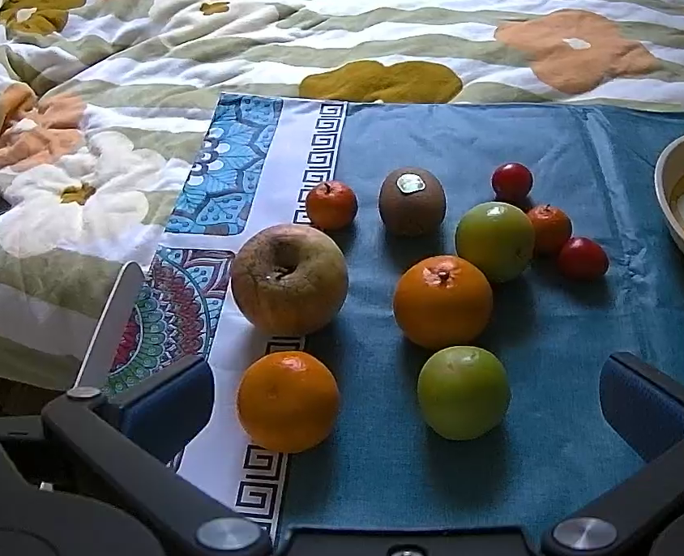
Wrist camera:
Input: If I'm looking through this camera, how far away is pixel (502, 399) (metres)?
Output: 0.324
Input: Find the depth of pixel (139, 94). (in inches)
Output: 39.2
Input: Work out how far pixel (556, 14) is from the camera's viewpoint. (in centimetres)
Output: 103.9
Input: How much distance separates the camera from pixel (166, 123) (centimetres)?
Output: 93.2
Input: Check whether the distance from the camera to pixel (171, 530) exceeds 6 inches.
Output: No
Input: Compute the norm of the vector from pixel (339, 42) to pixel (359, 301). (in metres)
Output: 0.761
